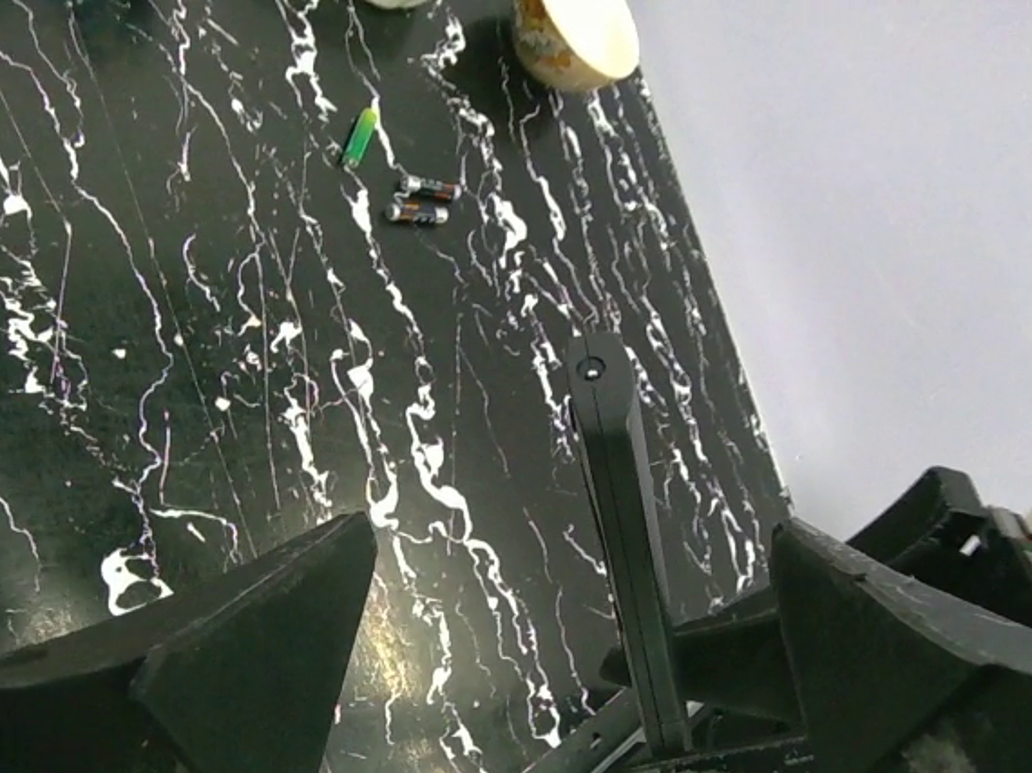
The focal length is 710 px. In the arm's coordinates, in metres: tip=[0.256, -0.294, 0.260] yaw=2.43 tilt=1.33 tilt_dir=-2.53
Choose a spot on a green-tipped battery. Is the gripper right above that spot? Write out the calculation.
Green-tipped battery: pixel (366, 122)
Going straight down, the gripper lands at: (180, 617)
Error right in the image ≈ 0.045 m
Error up in the image ≈ 0.307 m
Image right, in the arm's axes = (cos(yaw), sin(yaw)) = (cos(2.43), sin(2.43)) = (-0.757, 0.653)
Image up, in the arm's axes = (-sin(yaw), cos(yaw)) = (-0.653, -0.757)
Move = error right * image right + error up * image up = 0.045 * (-0.757, 0.653) + 0.307 * (-0.653, -0.757) = (-0.235, -0.203) m
New position = tip + move = (0.256, -0.294) + (-0.235, -0.203) = (0.021, -0.497) m
Length of the move = sqrt((-0.235)^2 + (-0.203)^2) = 0.311 m
Lined up (within 0.02 m)? 0.311 >= 0.02, so no
